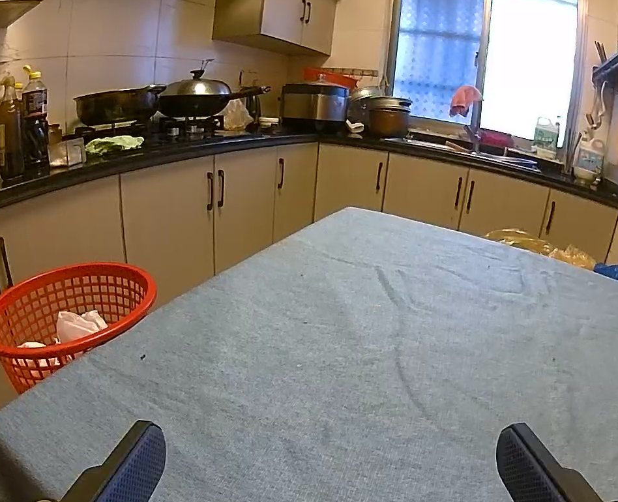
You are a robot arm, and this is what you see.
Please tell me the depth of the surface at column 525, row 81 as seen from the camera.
1902 mm
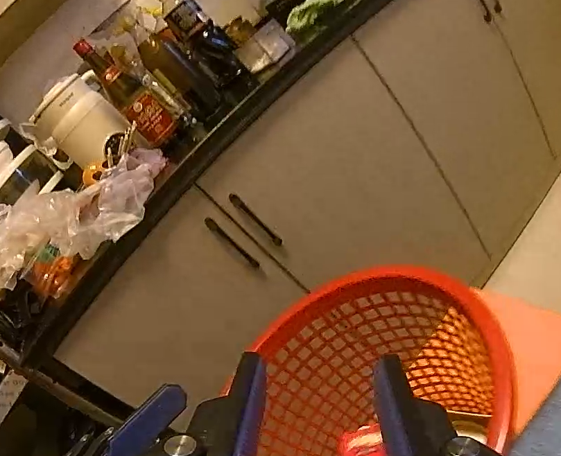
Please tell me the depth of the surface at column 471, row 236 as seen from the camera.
958 mm
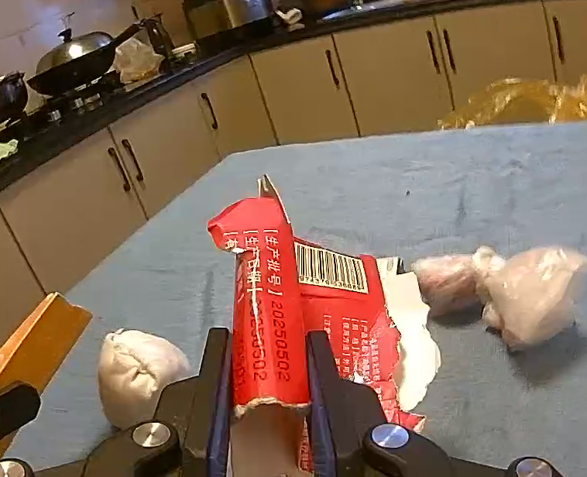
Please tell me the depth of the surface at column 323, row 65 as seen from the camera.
1612 mm
